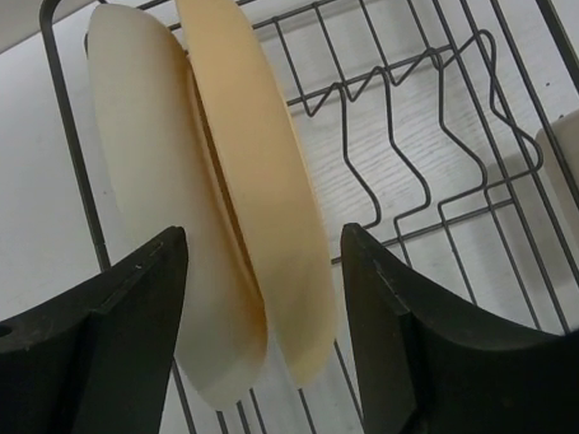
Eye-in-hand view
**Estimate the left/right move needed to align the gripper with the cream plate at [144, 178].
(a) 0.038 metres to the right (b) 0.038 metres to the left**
b

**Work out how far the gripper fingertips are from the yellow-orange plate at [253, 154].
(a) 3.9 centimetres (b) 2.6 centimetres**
b

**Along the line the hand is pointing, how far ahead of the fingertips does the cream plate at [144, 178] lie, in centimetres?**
1.9 centimetres

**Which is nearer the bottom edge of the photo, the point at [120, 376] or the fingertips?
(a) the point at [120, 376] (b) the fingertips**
a

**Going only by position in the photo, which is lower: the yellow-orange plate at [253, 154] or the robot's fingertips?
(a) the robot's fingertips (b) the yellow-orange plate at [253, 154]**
a

